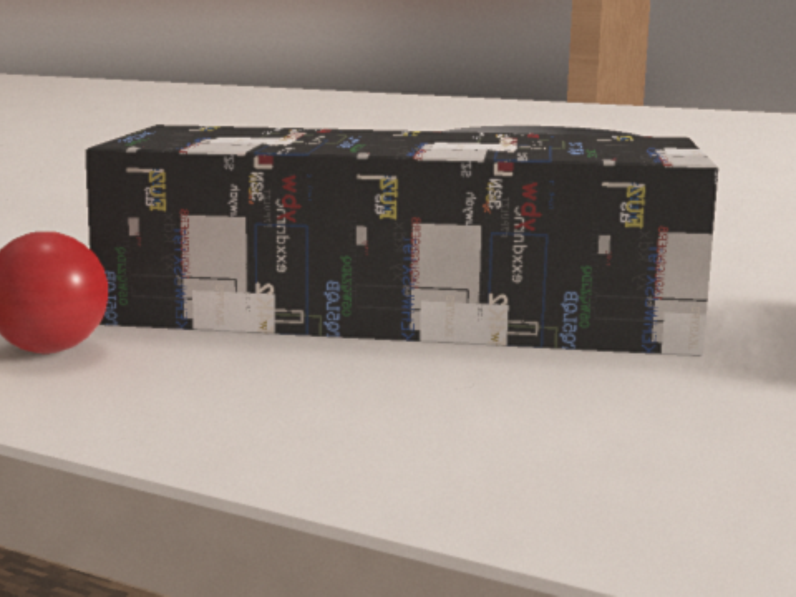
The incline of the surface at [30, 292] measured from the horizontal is 77 degrees.
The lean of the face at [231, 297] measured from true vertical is 0 degrees.
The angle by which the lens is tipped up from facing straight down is 76 degrees.
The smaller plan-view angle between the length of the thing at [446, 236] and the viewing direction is 84 degrees.
